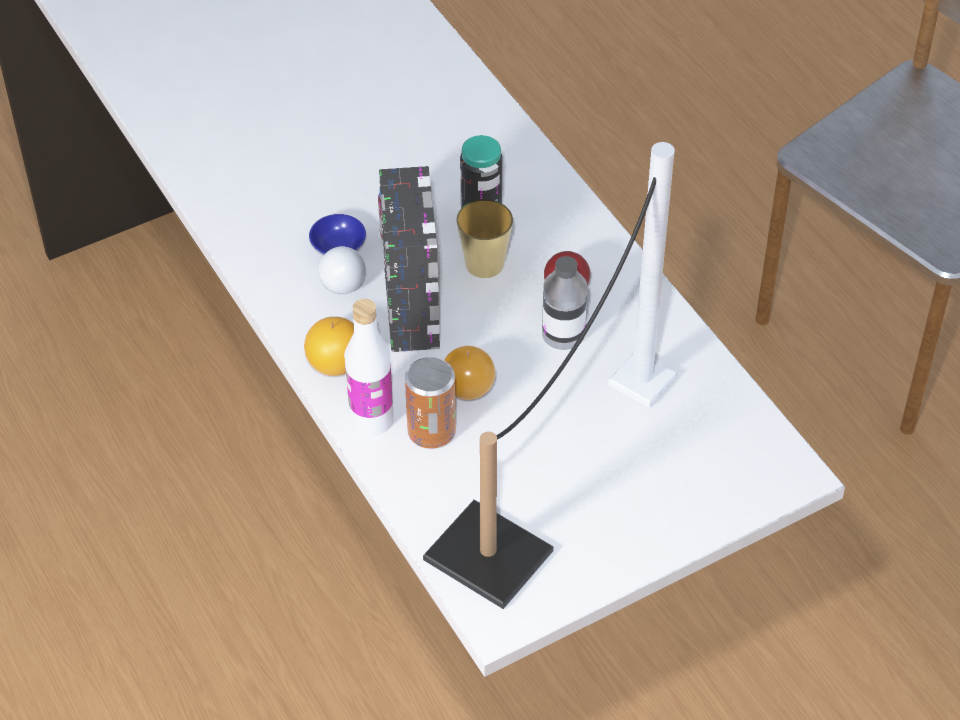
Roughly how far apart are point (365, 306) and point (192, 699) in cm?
123.2

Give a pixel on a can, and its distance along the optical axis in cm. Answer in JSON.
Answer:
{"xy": [430, 402], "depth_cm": 271.6}

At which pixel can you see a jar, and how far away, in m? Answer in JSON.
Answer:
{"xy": [481, 170], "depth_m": 2.954}

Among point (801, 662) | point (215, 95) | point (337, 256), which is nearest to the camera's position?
point (337, 256)

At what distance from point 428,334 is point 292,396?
1.22 metres

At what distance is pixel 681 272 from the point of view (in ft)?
14.03

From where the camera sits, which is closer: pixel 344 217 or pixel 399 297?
pixel 399 297

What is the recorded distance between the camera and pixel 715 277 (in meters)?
4.27

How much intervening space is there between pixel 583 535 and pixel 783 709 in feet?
3.48

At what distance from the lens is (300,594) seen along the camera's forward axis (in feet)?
12.37

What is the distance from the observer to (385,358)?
8.899 ft

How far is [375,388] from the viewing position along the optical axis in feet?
8.98

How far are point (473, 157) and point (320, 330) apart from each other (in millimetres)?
343

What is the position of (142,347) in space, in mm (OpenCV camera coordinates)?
(-677, -25, 4149)

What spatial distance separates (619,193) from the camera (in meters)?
4.42

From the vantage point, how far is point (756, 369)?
410.8cm

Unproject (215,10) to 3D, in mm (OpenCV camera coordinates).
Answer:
(-432, -571, 3377)

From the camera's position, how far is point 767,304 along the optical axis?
4134 mm

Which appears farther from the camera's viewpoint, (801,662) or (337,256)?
(801,662)
